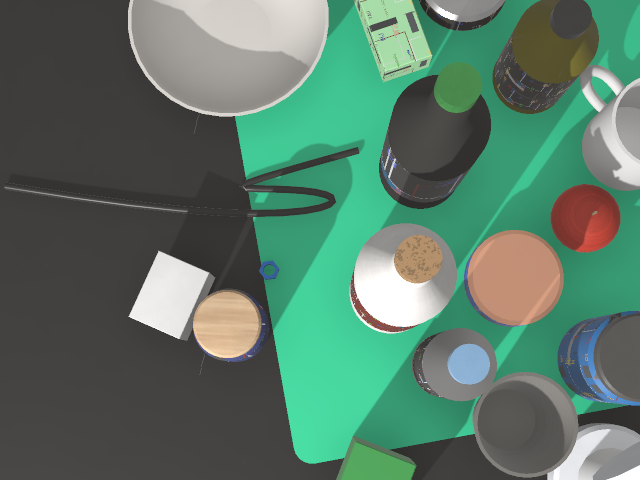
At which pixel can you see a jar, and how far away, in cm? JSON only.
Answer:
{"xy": [230, 325], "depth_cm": 91.2}

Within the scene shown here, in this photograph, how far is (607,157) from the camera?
95.8 cm

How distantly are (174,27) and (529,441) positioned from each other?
0.50 metres

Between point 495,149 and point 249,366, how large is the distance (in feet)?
0.99

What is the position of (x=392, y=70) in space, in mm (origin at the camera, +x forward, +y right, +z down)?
(1000, 65, -153)

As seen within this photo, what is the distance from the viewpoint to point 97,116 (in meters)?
1.03

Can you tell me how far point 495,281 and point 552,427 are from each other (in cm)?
13.4

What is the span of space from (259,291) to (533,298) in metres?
0.25

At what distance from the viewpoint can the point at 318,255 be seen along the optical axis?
1.01 meters

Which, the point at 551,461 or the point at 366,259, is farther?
the point at 551,461

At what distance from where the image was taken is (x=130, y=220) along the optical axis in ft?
3.35

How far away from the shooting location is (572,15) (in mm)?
851

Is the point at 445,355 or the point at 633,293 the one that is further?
the point at 633,293

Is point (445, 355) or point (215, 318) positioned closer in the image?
point (445, 355)

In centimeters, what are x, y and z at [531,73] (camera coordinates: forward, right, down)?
(91.3, 17.4, -13.7)

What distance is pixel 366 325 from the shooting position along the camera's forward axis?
1006 millimetres

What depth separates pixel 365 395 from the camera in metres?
1.00

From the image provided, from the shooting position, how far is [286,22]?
3.392 feet

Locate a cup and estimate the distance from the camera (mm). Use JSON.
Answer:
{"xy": [525, 424], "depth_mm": 991}
